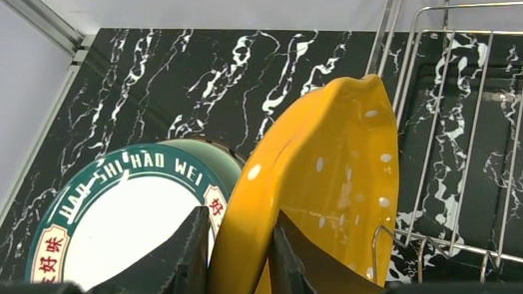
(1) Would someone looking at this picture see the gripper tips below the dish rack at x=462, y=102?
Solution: yes
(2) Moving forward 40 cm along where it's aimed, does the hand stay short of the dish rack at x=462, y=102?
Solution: no
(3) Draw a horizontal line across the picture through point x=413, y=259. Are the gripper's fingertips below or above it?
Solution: above
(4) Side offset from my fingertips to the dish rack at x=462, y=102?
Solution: right: 19.9 cm
